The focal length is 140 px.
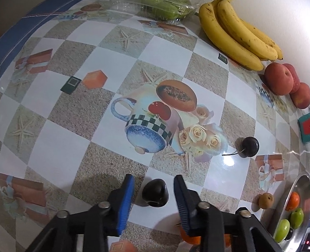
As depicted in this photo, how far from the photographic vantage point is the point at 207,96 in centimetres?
18.1

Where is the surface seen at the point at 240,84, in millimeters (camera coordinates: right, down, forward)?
(145, -75, 204)

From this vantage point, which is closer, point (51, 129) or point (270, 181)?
point (51, 129)

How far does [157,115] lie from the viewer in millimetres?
160

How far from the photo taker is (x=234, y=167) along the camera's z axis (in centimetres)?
15.9

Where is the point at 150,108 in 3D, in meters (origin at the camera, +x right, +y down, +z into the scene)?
(-0.005, -0.020, 0.161)

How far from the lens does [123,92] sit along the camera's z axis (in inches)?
6.34

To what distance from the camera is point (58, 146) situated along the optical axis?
5.09 inches

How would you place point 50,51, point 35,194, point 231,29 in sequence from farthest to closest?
point 231,29 → point 50,51 → point 35,194

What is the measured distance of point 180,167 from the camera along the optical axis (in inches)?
5.80

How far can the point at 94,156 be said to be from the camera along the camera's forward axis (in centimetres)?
13.4

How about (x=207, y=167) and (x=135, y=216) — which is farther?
(x=207, y=167)

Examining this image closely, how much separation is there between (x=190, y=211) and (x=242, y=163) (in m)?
0.135

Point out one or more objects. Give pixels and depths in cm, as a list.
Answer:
- small dark cherry (155,192): 11.4 cm

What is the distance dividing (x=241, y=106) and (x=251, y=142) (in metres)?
0.061

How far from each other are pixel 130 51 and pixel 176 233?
0.778 ft

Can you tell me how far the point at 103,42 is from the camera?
179 mm

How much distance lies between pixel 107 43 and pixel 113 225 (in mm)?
219
